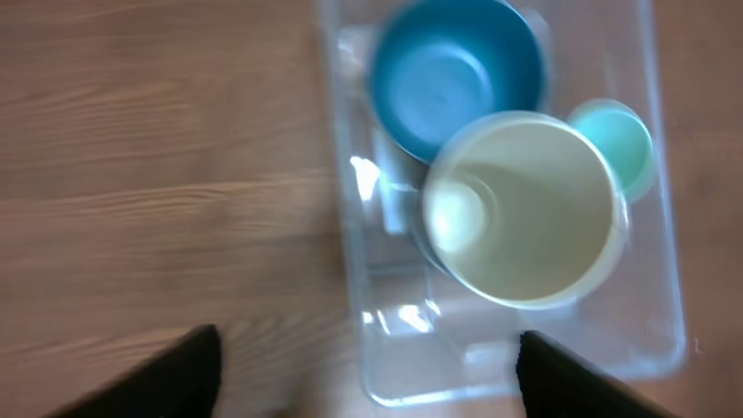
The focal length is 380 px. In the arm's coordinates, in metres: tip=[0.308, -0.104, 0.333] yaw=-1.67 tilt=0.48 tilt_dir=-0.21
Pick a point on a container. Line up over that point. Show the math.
Container: pixel (437, 334)
Where the gripper would land: (354, 244)
Gap right in the picture ≈ 0.096 m
Gap up in the picture ≈ -0.104 m
Picture right, in the arm's axes = (cos(yaw), sin(yaw)) = (cos(-1.67), sin(-1.67)) = (-0.099, -0.995)
Picture up, in the arm's axes = (-sin(yaw), cos(yaw)) = (0.995, -0.099)
Move = gap right · picture right + gap up · picture up = 0.096 · (-0.099, -0.995) + (-0.104) · (0.995, -0.099) = (-0.113, -0.085) m
Target = tip + move = (0.308, -0.104) + (-0.113, -0.085) = (0.195, -0.189) m
Distance to move = √((-0.113)² + (-0.085)²) = 0.141 m
Lined up to begin with (within 0.02 m)? 0.141 ≥ 0.02, so no
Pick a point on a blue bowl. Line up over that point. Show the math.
Blue bowl: pixel (457, 62)
Where the gripper would land: (354, 244)
Gap right in the picture ≈ 0.108 m
Gap up in the picture ≈ 0.202 m
Picture right, in the arm's axes = (cos(yaw), sin(yaw)) = (cos(-1.67), sin(-1.67)) = (-0.099, -0.995)
Picture up, in the arm's axes = (-sin(yaw), cos(yaw)) = (0.995, -0.099)
Move = gap right · picture right + gap up · picture up = 0.108 · (-0.099, -0.995) + 0.202 · (0.995, -0.099) = (0.190, -0.127) m
Target = tip + move = (0.308, -0.104) + (0.190, -0.127) = (0.498, -0.231) m
Distance to move = √(0.190² + (-0.127)²) = 0.229 m
Lined up to begin with (within 0.02 m)? 0.229 ≥ 0.02, so no
